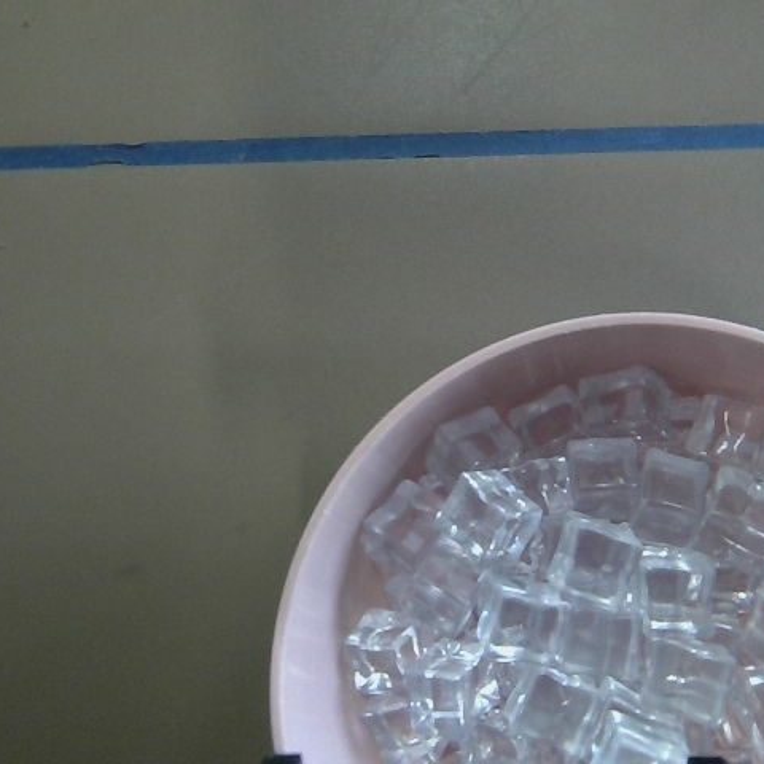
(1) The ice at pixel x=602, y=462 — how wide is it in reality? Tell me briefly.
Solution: About 22 mm, judging by the image.
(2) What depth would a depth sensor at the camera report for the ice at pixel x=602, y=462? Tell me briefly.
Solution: I'd estimate 245 mm.
